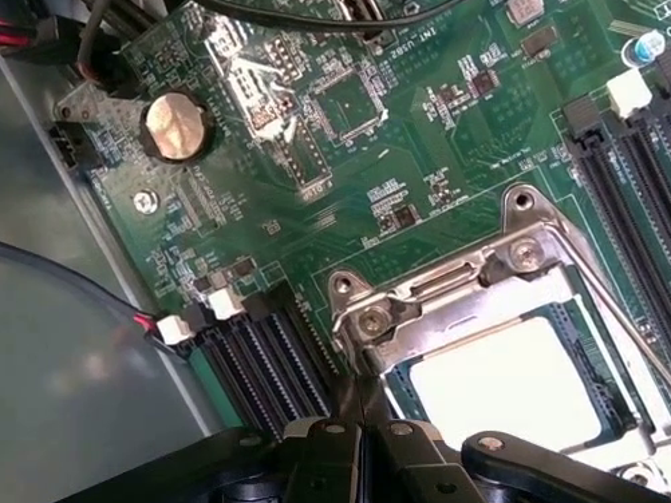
What distance separates the spot at pixel (x=583, y=155) from the camera (centimeters)? Just the number.
12.8
Estimate depth: the spot at pixel (x=131, y=311). Answer in centimeters. Just the number.
16.7
Tell me how far it is between the spot at pixel (x=279, y=70) and the spot at pixel (x=131, y=311). Answer in centimeters. Just the number.
8.8
